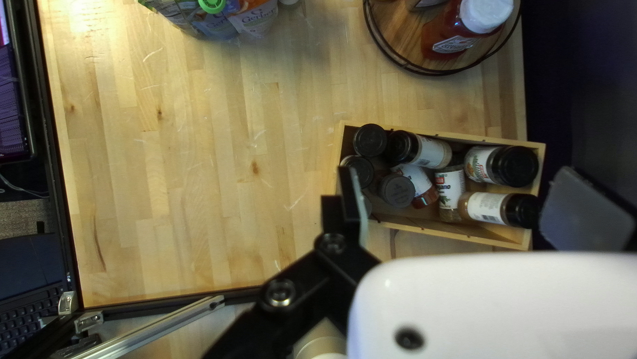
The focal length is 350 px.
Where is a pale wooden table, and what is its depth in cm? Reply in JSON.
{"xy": [199, 199], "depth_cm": 57.2}
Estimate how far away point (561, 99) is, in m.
0.706
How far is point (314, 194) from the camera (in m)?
0.582
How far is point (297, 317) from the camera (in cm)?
10.3
